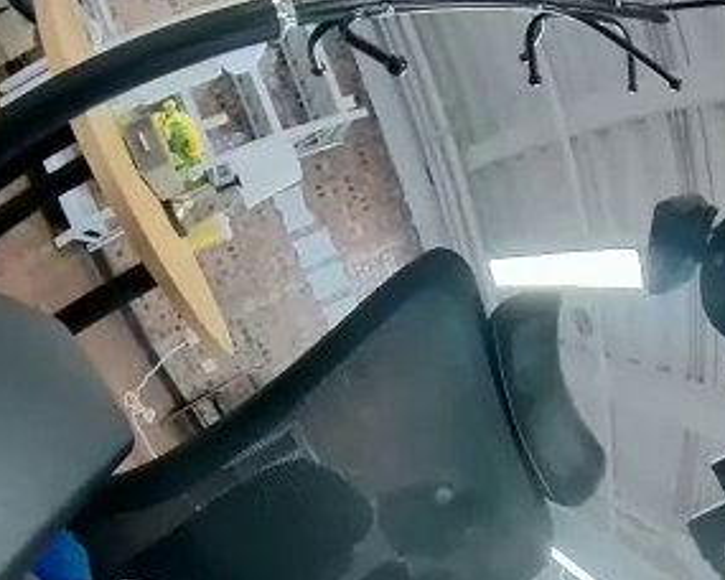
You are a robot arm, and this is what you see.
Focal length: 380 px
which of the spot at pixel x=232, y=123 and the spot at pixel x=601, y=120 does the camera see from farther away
spot at pixel x=232, y=123
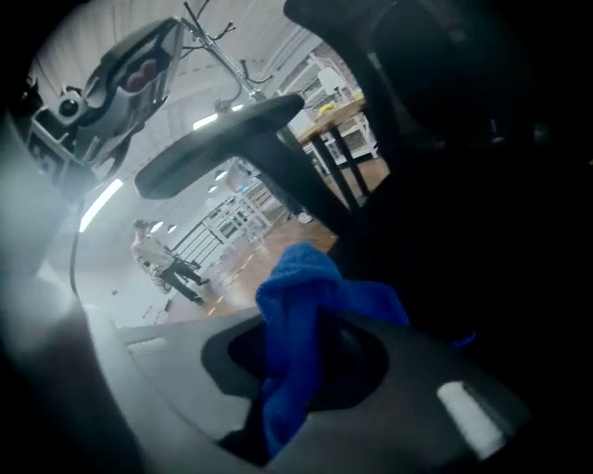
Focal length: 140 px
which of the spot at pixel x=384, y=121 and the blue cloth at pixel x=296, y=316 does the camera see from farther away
spot at pixel x=384, y=121
